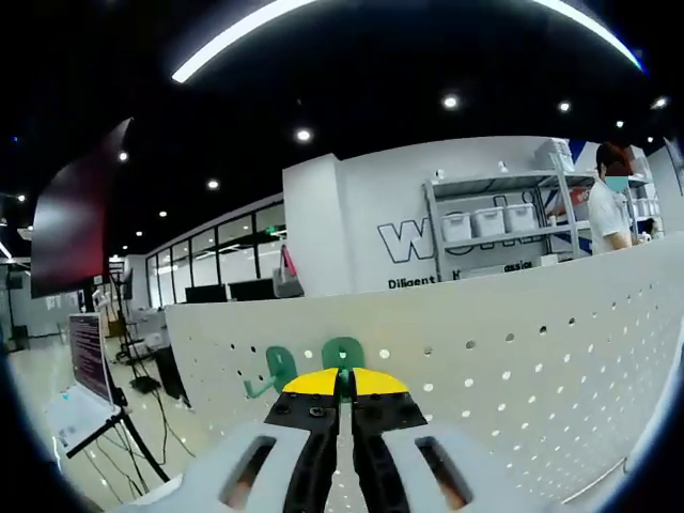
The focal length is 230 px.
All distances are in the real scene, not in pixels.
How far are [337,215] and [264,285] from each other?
1.62 m

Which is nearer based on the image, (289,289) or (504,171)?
(504,171)

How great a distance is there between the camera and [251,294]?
3.32 meters

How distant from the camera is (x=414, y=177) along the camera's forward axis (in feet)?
7.88

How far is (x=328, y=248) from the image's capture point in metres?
2.49

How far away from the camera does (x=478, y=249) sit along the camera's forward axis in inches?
85.14

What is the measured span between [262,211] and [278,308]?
3769mm

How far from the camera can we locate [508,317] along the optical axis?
0.337 ft

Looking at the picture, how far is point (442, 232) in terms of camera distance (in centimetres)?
182.7

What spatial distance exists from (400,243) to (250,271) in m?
2.55

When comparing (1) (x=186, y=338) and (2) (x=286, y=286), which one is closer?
(1) (x=186, y=338)

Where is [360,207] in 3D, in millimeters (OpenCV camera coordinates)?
(176, -670, 2614)

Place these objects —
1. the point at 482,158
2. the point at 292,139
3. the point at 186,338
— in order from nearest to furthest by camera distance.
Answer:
the point at 186,338
the point at 482,158
the point at 292,139

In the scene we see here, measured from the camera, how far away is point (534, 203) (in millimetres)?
1927

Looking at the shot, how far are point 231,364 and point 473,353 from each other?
19.2 centimetres

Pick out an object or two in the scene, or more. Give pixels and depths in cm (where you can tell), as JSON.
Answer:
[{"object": "person", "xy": [615, 203]}, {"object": "pegboard", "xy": [513, 353], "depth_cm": 10.0}, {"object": "mounted green hook", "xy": [276, 369], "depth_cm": 15.3}, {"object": "stand", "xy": [119, 399]}]

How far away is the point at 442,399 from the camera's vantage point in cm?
11.5

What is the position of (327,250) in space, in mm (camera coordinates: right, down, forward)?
(-201, -154, 2492)
